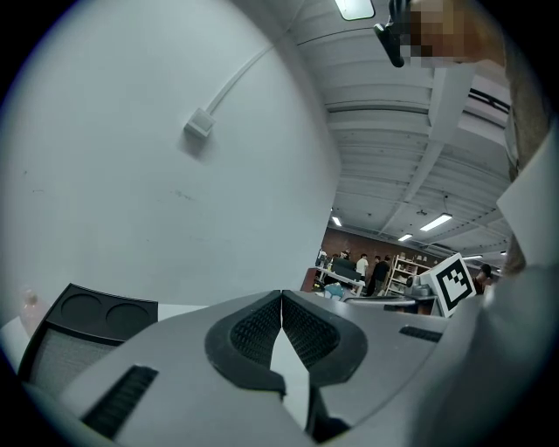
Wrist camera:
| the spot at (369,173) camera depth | 213.9 cm |
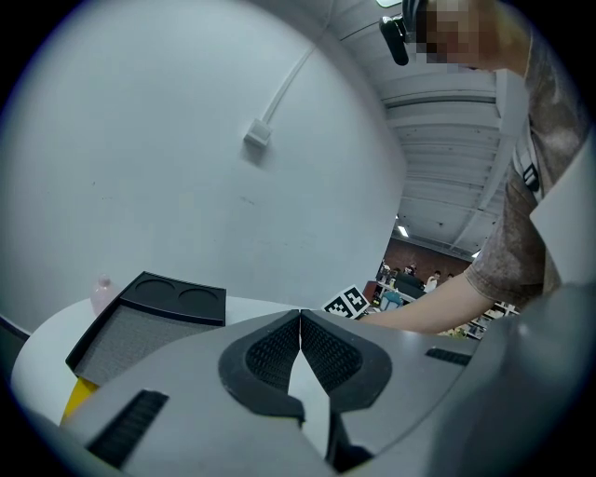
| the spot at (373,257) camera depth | 157.6 cm |
